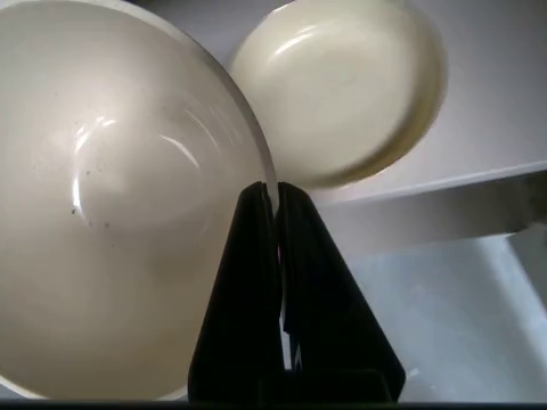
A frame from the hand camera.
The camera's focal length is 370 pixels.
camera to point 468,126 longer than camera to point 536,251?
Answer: no
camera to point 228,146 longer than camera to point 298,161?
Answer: no
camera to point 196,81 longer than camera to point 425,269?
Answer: no
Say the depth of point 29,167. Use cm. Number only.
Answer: 16.7
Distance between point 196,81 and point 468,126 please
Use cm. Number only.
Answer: 19.9
